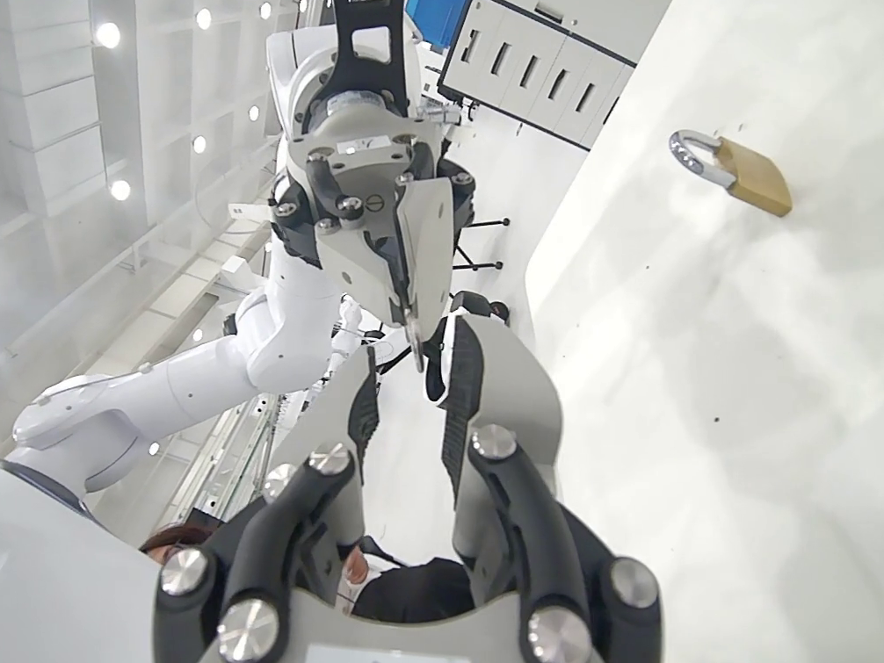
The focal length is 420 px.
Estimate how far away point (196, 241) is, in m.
5.97
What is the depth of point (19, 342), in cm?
392.5
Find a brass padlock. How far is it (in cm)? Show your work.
Location: (737, 176)
Opposite edges: (670, 137), (791, 197)
Apparent size = sqrt((791 - 670)^2 + (197 - 137)^2) = 135 px
True size: about 6.6 cm
Distance = focal length * true size / apparent size = 420 * 6.6 / 135 = 20.5 cm
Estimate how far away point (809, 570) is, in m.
0.14
